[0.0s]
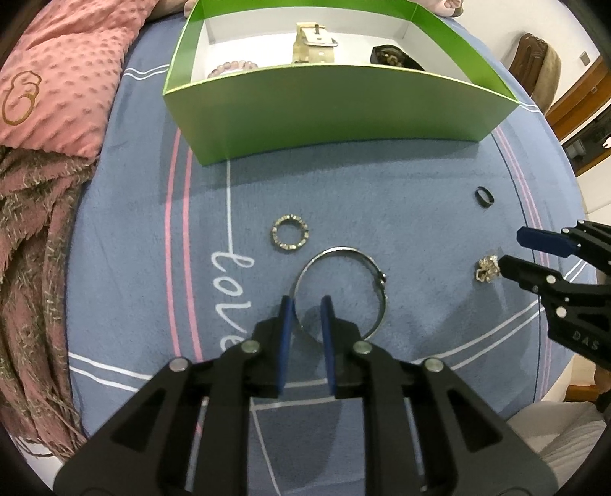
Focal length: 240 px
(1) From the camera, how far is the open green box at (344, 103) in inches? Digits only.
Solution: 5
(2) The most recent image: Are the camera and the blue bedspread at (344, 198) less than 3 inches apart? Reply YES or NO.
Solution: NO
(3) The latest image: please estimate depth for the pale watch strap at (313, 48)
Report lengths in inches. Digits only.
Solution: 5
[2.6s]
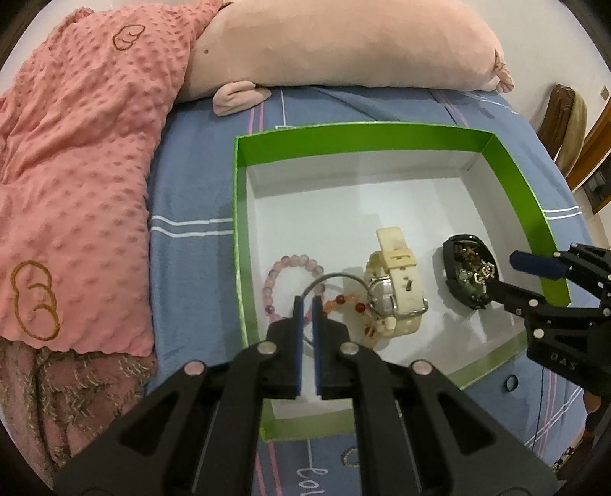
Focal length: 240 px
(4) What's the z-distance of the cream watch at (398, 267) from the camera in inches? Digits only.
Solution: 6
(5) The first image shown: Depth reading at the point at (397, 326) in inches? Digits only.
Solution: 5
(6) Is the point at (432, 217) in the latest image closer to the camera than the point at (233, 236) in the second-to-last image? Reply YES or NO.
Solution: NO
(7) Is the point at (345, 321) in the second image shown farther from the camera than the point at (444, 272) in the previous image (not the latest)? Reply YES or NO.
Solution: YES
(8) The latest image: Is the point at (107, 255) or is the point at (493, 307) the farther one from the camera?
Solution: point at (493, 307)
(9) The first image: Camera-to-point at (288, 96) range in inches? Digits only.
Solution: 4
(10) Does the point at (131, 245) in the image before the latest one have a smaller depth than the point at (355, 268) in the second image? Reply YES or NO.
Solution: YES
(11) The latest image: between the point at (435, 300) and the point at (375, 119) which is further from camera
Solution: point at (375, 119)
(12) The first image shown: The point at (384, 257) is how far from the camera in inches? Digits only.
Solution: 6
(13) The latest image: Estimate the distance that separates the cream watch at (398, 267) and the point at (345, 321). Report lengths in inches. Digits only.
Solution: 3
